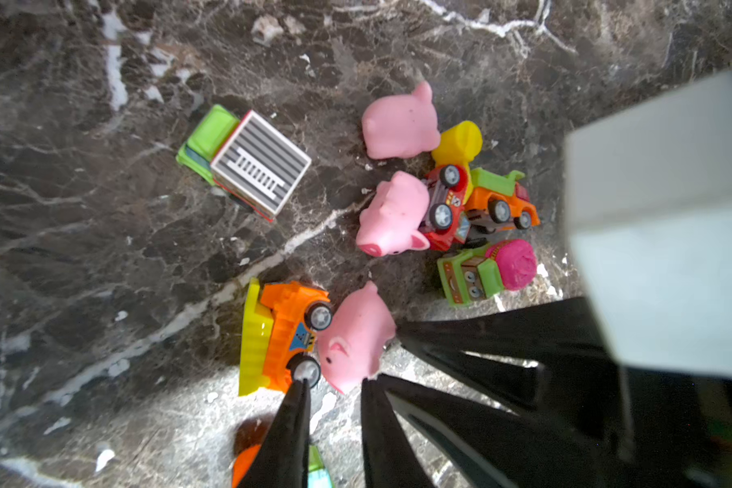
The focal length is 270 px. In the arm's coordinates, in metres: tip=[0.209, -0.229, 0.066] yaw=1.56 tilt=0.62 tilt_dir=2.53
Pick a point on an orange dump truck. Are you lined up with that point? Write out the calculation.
Orange dump truck: pixel (277, 333)
Spot straight below the gripper: (316, 365)
Error right in the image ~ -0.016 m
Error up in the image ~ 0.013 m
Image right, in the arm's axes = (cos(yaw), sin(yaw)) = (cos(1.56), sin(1.56)) = (0.011, 1.000)
Image up, in the arm's axes = (-sin(yaw), cos(yaw)) = (-1.000, 0.011)
Move = error right * image right + error up * image up = -0.016 * (0.011, 1.000) + 0.013 * (-1.000, 0.011) = (-0.013, -0.016) m
Target = tip + move = (0.209, -0.229) + (-0.013, -0.016) = (0.196, -0.245) m
Distance to move = sqrt((-0.013)**2 + (-0.016)**2) = 0.021 m
Lined up (within 0.02 m)? 0.021 >= 0.02, so no
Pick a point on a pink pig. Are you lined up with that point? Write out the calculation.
Pink pig: pixel (354, 338)
Spot straight below the gripper: (316, 365)
Error right in the image ~ 0.020 m
Error up in the image ~ 0.006 m
Image right, in the arm's axes = (cos(yaw), sin(yaw)) = (cos(1.56), sin(1.56)) = (0.011, 1.000)
Image up, in the arm's axes = (-sin(yaw), cos(yaw)) = (-1.000, 0.011)
Move = error right * image right + error up * image up = 0.020 * (0.011, 1.000) + 0.006 * (-1.000, 0.011) = (-0.006, 0.020) m
Target = tip + move = (0.209, -0.229) + (-0.006, 0.020) = (0.203, -0.209) m
Distance to move = sqrt((-0.006)**2 + 0.020**2) = 0.021 m
Lined up (within 0.02 m)? 0.021 >= 0.02, so no
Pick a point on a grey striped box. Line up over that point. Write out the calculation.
Grey striped box: pixel (249, 160)
Spot straight below the gripper: (316, 365)
Error right in the image ~ -0.029 m
Error up in the image ~ 0.077 m
Image right, in the arm's axes = (cos(yaw), sin(yaw)) = (cos(1.56), sin(1.56)) = (0.011, 1.000)
Image up, in the arm's axes = (-sin(yaw), cos(yaw)) = (-1.000, 0.011)
Move = error right * image right + error up * image up = -0.029 * (0.011, 1.000) + 0.077 * (-1.000, 0.011) = (-0.077, -0.028) m
Target = tip + move = (0.209, -0.229) + (-0.077, -0.028) = (0.132, -0.257) m
Distance to move = sqrt((-0.077)**2 + (-0.028)**2) = 0.082 m
Already lined up (within 0.02 m)? 0.082 >= 0.02, so no
